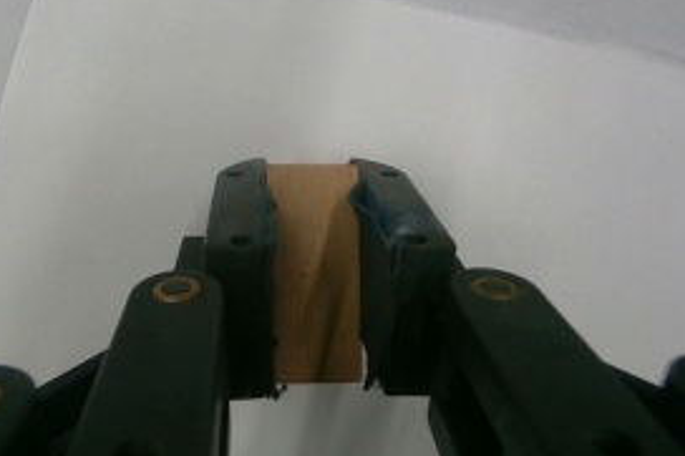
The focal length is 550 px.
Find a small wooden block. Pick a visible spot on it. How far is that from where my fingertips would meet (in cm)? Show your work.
Where the fingertips would meet: pixel (304, 221), depth: about 10.8 cm
Small wooden block: pixel (316, 273), depth: about 9.9 cm
Forward = object depth - fingertip depth = 9.9 - 10.8 = -0.9 cm
Right of the fingertips: about 0.2 cm
Down from the fingertips: about 1.0 cm
Total distance = sqrt(forward^2 + right^2 + down^2) = sqrt((-0.9)^2 + 0.2^2 + 1.0^2) = 1.4 cm
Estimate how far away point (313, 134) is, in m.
0.111
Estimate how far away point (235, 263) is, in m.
0.081
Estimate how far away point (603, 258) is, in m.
0.107
